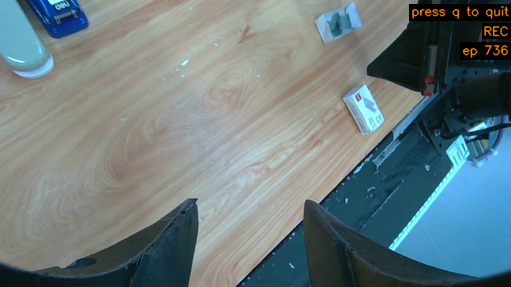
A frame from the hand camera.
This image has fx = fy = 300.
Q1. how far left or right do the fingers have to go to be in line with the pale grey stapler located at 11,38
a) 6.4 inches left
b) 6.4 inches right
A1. a)

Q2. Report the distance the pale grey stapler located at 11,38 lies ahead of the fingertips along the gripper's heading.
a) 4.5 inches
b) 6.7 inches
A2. a)

